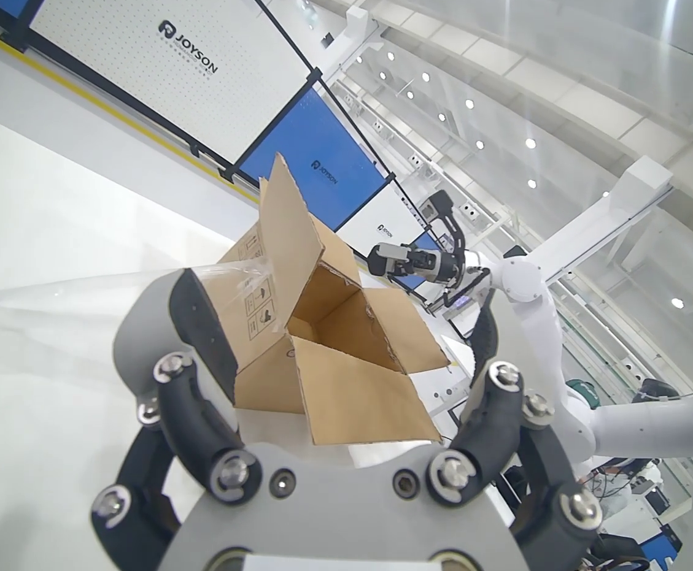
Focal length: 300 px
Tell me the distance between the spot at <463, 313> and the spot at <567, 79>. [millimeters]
Approx. 5997 mm
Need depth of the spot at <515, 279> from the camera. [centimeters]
Approx. 45 cm
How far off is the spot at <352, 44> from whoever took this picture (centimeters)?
Approx. 676 cm
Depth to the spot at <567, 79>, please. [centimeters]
Approx. 627 cm
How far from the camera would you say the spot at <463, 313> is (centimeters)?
Approx. 750 cm
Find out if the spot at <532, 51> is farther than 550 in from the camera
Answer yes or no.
No
